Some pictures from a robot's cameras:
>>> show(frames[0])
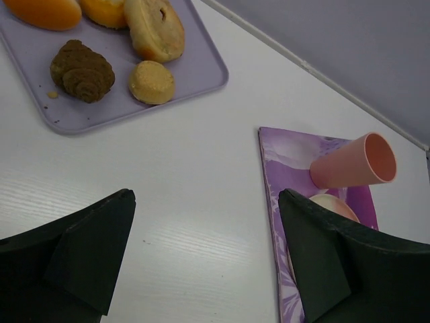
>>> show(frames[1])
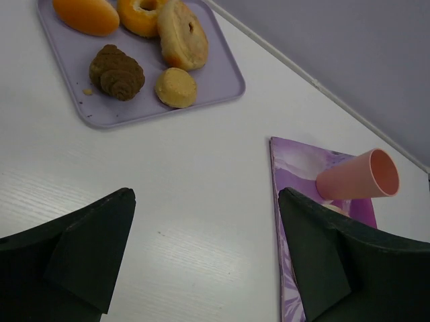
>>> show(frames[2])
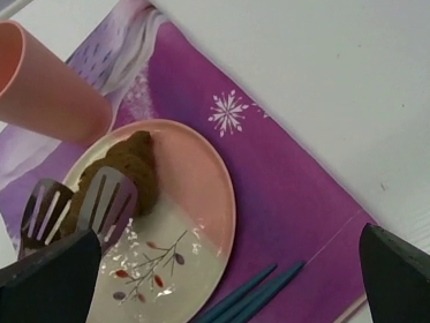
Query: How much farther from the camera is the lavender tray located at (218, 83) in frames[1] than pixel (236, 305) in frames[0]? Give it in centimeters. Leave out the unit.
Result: 11.2
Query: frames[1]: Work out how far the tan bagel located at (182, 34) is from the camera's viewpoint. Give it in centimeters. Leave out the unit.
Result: 39.6
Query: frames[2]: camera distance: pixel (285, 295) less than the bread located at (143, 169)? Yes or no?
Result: yes
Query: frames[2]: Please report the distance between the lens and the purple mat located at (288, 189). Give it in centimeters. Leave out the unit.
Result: 36.3
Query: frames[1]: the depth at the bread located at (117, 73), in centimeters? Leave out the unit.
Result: 33.3
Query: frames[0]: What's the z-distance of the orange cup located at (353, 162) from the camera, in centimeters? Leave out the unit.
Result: 42.4
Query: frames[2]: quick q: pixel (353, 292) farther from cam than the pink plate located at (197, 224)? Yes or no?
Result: no
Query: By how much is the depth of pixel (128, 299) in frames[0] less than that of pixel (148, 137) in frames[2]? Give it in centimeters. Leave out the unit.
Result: 12.5
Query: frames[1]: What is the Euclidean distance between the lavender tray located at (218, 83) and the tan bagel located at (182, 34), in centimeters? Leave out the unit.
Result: 11.5
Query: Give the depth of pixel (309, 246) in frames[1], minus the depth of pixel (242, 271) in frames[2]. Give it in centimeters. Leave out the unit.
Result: -25.8
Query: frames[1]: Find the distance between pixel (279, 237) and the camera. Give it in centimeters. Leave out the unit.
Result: 45.1
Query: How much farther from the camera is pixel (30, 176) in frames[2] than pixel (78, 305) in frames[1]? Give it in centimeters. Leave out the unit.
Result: 42.3
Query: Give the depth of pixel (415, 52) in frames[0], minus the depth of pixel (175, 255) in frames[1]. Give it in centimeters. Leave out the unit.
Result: 17.3
